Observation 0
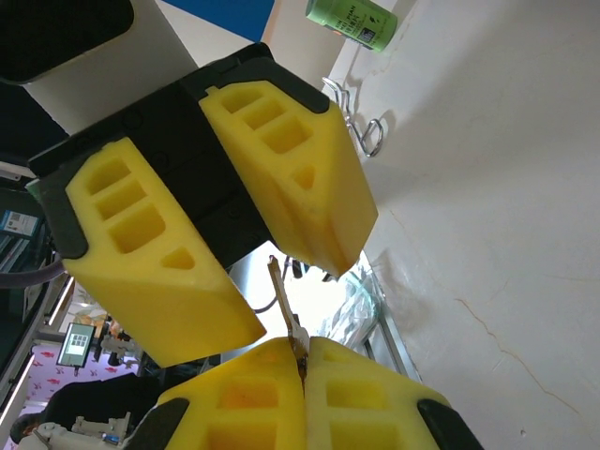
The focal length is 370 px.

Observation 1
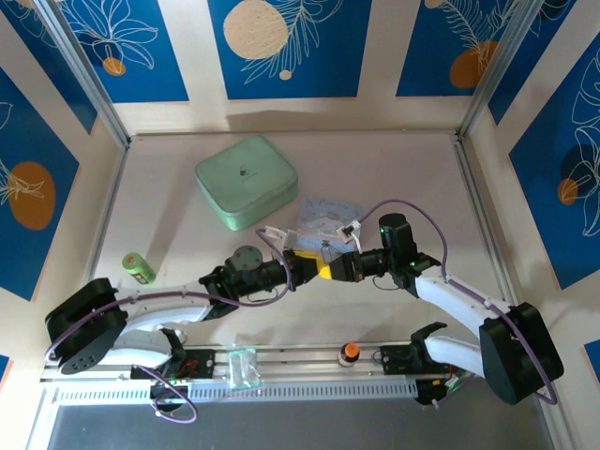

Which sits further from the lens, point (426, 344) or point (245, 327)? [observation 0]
point (426, 344)
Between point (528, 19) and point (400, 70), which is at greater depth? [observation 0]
point (400, 70)
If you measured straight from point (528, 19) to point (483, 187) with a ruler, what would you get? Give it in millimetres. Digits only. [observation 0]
130
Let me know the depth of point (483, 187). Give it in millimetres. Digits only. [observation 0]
269
